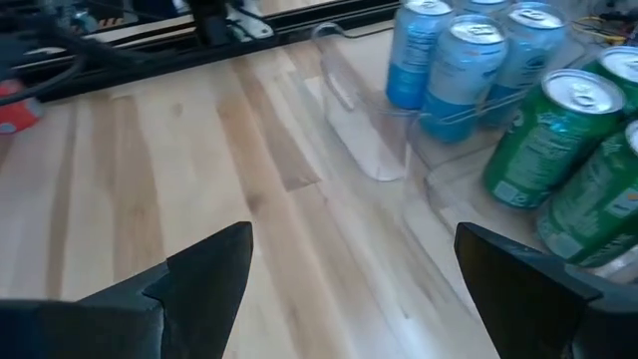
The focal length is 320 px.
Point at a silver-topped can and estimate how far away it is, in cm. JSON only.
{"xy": [471, 51], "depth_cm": 29.6}
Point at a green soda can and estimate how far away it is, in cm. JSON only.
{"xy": [614, 65], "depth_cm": 26.3}
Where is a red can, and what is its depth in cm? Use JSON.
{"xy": [21, 114], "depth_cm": 40.7}
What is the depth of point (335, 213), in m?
0.331
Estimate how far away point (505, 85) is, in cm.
34.3
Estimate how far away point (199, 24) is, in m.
0.489
